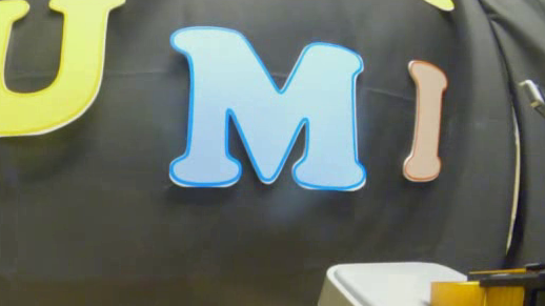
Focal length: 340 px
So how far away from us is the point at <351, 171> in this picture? 641mm
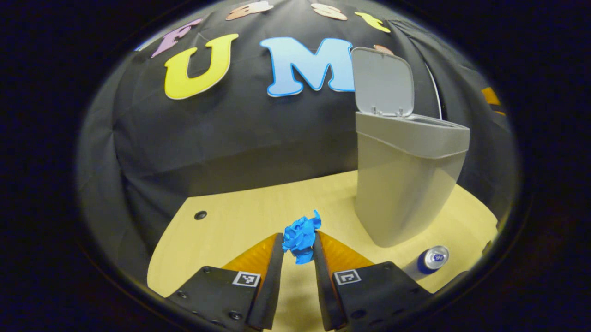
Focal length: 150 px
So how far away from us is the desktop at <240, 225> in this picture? 390mm
